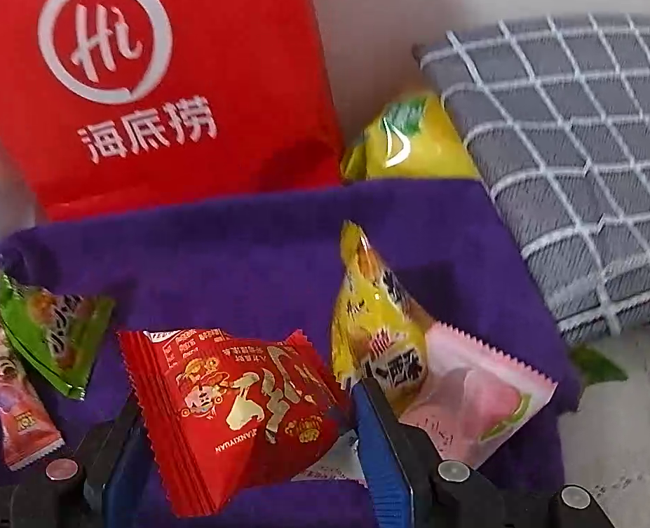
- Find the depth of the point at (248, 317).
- About 23.3 cm
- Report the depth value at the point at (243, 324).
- About 23.0 cm
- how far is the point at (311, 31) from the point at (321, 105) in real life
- About 4.5 cm
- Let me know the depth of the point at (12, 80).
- About 20.3 cm
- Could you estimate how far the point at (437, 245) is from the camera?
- About 23.9 cm
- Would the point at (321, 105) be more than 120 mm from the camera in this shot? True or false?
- True
